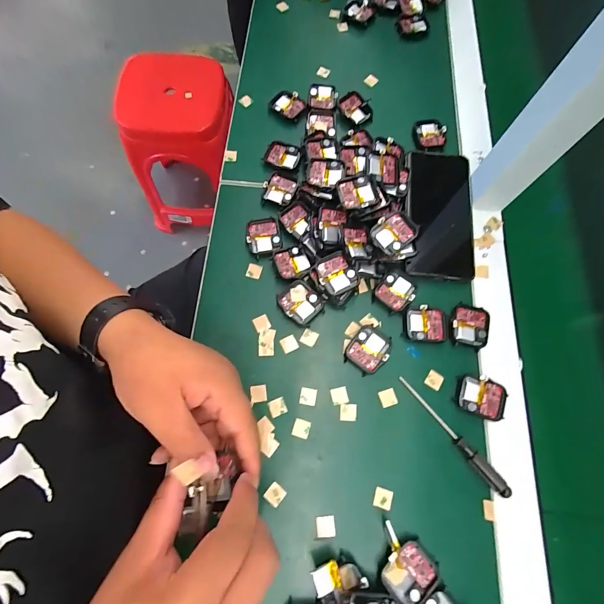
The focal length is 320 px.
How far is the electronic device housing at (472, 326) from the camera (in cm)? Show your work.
Edges: (470, 305), (470, 347)
Actual size parallel to the image plane ≈ 4.3 cm
Size in pixels = 347 − 305 = 42 px
Distance = focal length × actual size / size in pixels = 320 × 4.3 / 42 = 32.8 cm
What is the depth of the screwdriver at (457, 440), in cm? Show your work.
Edges: (402, 376), (507, 498)
Actual size parallel to the image plane ≈ 15.2 cm
Size in pixels = √((507 − 402)² + (498 − 376)²) = 161 px
Distance = focal length × actual size / size in pixels = 320 × 15.2 / 161 = 30.2 cm
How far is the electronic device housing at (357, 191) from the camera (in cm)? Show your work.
Edges: (337, 195), (378, 195)
Actual size parallel to the image plane ≈ 4.4 cm
Size in pixels = 378 − 337 = 41 px
Distance = focal length × actual size / size in pixels = 320 × 4.4 / 41 = 34.3 cm
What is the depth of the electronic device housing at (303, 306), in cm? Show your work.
Edges: (287, 289), (315, 317)
Actual size parallel to the image plane ≈ 4.2 cm
Size in pixels = √((315 − 287)² + (317 − 289)²) = 40 px
Distance = focal length × actual size / size in pixels = 320 × 4.2 / 40 = 33.6 cm
